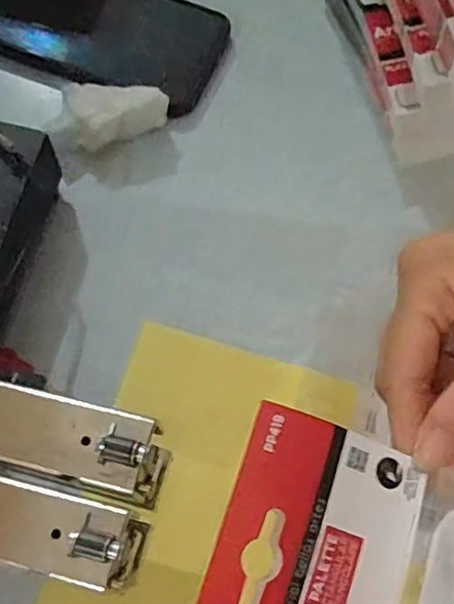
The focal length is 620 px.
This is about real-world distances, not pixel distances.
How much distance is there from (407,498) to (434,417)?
29mm

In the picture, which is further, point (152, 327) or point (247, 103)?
point (247, 103)

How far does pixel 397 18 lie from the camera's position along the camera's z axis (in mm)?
351

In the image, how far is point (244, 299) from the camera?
339 mm

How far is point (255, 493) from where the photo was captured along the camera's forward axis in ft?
0.642

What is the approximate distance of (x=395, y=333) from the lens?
0.219 meters

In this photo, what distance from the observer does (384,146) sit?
0.382m

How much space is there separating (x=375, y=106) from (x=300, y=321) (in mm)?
148

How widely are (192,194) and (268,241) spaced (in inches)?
2.03

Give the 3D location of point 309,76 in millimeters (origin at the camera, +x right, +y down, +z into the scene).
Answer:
(51, -139, 402)

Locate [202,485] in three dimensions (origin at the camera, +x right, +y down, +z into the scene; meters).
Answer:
(-0.012, 0.091, 0.297)

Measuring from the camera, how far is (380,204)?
366 mm

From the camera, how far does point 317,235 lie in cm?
35.6

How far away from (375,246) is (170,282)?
11.6 centimetres

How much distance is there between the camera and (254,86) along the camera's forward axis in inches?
15.66

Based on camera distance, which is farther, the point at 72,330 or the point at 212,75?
the point at 212,75

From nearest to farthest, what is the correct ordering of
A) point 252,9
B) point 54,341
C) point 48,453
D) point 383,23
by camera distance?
point 48,453
point 54,341
point 383,23
point 252,9

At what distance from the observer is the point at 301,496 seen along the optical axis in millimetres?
196

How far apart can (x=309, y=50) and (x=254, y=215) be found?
124mm

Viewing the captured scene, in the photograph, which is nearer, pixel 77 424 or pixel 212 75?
pixel 77 424

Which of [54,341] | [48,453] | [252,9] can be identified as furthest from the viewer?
[252,9]

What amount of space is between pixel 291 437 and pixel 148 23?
0.309 metres

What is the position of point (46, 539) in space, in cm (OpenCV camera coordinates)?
(-5.5, 7.3, 18.2)
